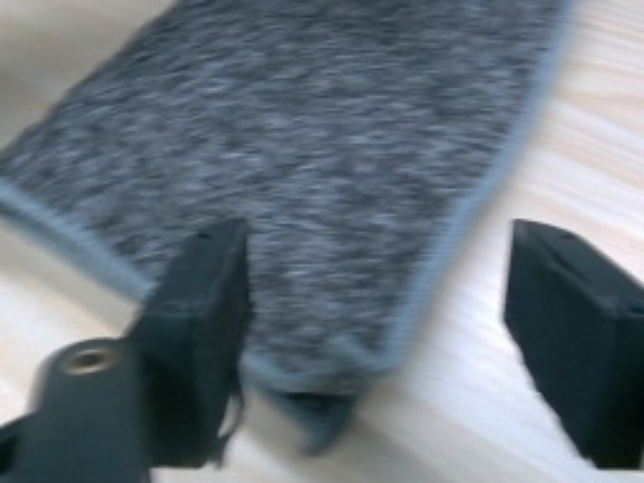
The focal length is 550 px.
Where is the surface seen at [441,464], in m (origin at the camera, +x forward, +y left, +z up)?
(0.130, -0.028, -0.053)

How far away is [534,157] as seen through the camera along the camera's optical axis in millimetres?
187

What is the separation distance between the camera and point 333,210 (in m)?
0.17

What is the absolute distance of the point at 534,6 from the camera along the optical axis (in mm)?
227

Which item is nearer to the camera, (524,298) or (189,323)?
(189,323)

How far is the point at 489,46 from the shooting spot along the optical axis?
21.6 cm

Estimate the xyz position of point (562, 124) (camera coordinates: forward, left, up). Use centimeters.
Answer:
(19.6, -8.8, 4.3)

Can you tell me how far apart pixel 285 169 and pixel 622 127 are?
0.12 meters

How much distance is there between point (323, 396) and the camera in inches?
5.57

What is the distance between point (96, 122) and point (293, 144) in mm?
72

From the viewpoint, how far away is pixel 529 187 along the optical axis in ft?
0.59

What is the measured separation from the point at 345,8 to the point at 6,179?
0.15 m

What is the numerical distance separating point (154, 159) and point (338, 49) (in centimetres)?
8.8

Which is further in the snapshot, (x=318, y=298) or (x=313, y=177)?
(x=313, y=177)

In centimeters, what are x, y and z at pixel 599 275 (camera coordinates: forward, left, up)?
(7.7, -4.0, -0.5)

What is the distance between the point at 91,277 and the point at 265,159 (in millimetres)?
66

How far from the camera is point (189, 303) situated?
0.07 m

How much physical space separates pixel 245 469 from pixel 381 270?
0.06m

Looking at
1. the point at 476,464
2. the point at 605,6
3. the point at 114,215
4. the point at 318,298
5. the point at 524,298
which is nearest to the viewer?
the point at 524,298

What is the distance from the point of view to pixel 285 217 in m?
0.17

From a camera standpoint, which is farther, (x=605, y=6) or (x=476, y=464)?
(x=605, y=6)

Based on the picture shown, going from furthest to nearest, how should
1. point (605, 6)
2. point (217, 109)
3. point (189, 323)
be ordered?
point (605, 6)
point (217, 109)
point (189, 323)

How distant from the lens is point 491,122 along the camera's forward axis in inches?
7.67
